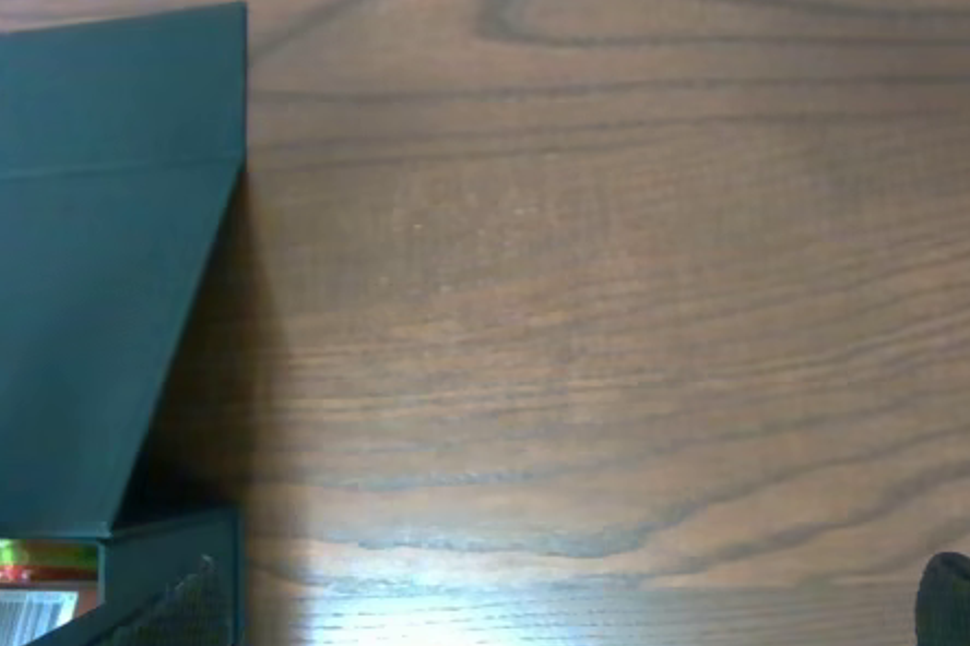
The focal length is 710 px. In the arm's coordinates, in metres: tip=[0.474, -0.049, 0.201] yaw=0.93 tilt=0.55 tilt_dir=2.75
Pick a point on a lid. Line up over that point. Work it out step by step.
Lid: at (46, 221)
Spot straight below the gripper: (636, 483)
Offset right in the image ~ -0.281 m
Offset up in the image ~ 0.120 m
Image right, in the arm's axes = (cos(yaw), sin(yaw)) = (cos(0.93), sin(0.93)) = (0.598, 0.802)
Image up, in the arm's axes = (-sin(yaw), cos(yaw)) = (-0.802, 0.598)
Move = offset right * image right + offset up * image up = -0.281 * (0.598, 0.802) + 0.120 * (-0.802, 0.598) = (-0.264, -0.154) m
Goal = tip + move = (0.474, -0.049) + (-0.264, -0.154) = (0.210, -0.203) m
Length of the move = sqrt((-0.264)**2 + (-0.154)**2) = 0.306 m
Lined up to begin with (within 0.02 m)? 0.306 >= 0.02, so no
